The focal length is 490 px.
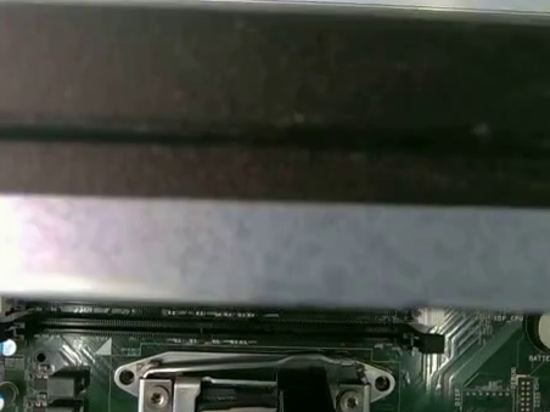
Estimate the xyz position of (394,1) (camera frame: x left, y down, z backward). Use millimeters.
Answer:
(-52, -88, -208)

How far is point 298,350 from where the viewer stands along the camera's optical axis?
0.177 meters

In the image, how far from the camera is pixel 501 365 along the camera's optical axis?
181 mm

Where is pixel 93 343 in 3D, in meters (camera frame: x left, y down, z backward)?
(0.067, 0.050, -0.176)

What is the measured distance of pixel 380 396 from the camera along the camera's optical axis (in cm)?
17.8

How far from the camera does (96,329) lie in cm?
17.6

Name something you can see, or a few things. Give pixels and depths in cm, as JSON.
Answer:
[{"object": "cover", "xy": [253, 376], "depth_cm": 17.5}]

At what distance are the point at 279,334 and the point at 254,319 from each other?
0.011 m

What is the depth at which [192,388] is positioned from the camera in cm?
17.0

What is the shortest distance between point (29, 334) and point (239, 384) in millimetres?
78

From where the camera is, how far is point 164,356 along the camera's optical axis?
0.577 feet

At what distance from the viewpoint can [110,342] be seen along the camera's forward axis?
0.579ft

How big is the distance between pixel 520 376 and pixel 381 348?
0.054 meters

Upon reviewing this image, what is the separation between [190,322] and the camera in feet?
0.579

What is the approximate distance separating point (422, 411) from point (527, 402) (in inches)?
1.58
